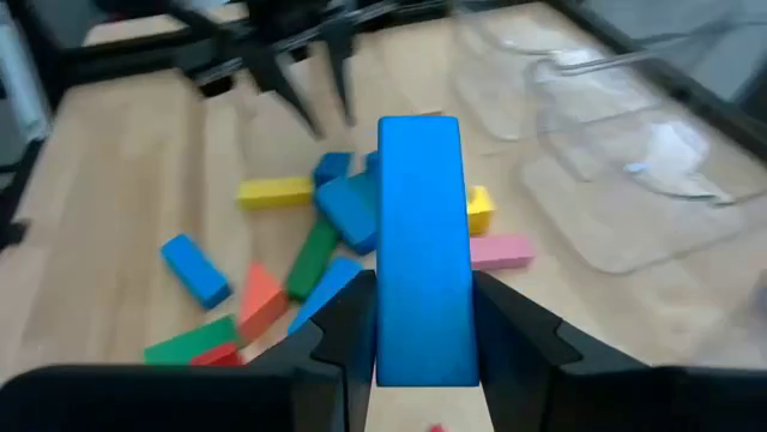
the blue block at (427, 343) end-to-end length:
7 cm.
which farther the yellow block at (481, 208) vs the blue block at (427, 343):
The yellow block.
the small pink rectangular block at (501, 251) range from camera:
32 cm.
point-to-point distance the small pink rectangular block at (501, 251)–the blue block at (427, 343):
24 cm.
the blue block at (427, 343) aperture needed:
2 cm.
